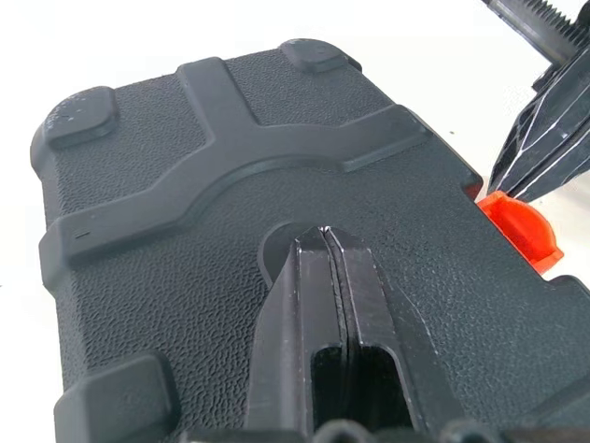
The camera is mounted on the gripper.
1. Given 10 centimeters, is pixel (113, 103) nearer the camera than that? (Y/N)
N
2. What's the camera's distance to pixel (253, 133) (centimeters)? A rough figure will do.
Somewhere near 14 centimeters.
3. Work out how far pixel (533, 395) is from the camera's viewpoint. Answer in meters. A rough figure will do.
Close to 0.09 meters.
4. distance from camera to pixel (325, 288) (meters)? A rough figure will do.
It's about 0.07 meters away.
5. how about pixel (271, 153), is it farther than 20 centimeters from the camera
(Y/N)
N
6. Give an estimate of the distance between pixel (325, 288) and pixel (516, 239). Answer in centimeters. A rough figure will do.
About 10 centimeters apart.
